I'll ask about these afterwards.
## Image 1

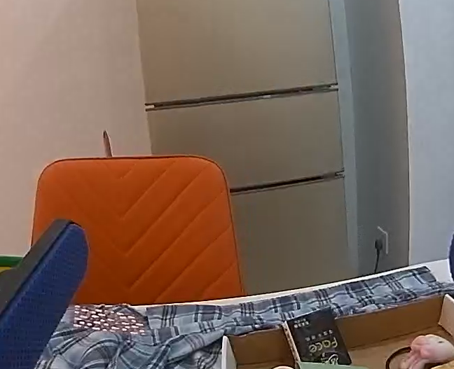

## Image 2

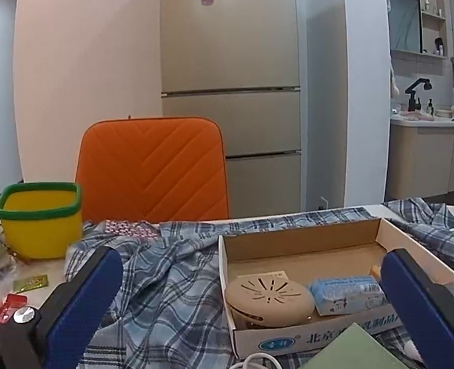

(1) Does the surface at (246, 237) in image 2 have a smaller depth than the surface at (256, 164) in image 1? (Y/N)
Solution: Y
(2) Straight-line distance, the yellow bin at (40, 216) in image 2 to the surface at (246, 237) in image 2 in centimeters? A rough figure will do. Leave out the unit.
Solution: 29
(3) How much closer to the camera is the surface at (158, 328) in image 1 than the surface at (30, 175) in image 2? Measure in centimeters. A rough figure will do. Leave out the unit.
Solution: 103
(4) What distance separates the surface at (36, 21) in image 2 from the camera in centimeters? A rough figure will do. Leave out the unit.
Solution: 130
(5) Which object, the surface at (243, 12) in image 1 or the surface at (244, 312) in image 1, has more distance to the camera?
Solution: surface at (243, 12) in image 1
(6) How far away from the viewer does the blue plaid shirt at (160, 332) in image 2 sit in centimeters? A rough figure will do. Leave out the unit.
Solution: 26
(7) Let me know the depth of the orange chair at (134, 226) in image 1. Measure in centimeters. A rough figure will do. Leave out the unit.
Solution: 67
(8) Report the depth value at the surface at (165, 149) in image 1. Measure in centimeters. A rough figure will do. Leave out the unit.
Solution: 112
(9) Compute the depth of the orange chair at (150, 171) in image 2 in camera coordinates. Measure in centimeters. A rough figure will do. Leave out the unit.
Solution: 64
